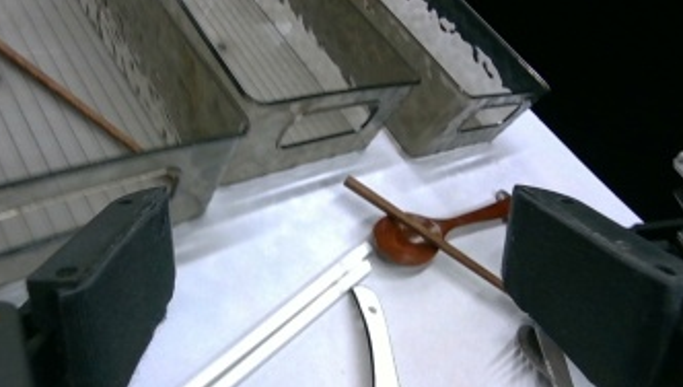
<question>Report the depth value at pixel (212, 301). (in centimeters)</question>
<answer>In this image, the depth of pixel (212, 301) is roughly 23.4 cm.</answer>
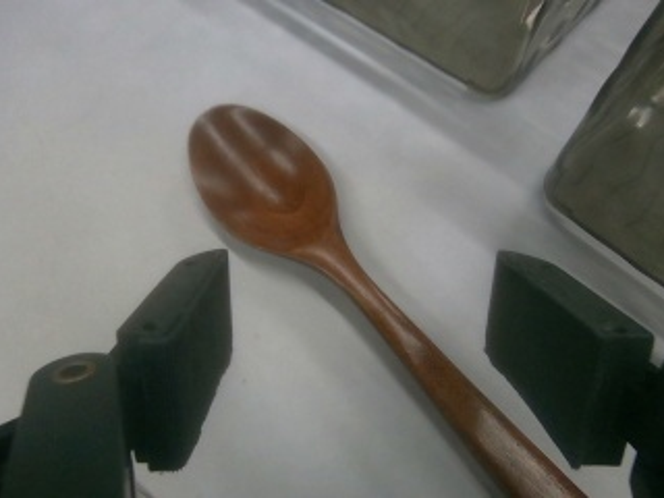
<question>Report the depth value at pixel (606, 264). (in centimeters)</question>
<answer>In this image, the depth of pixel (606, 264) is roughly 14.5 cm.</answer>
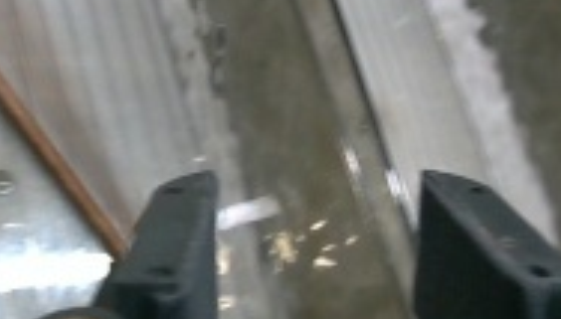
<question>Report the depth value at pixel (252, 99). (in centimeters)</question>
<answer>In this image, the depth of pixel (252, 99) is roughly 21.9 cm.</answer>
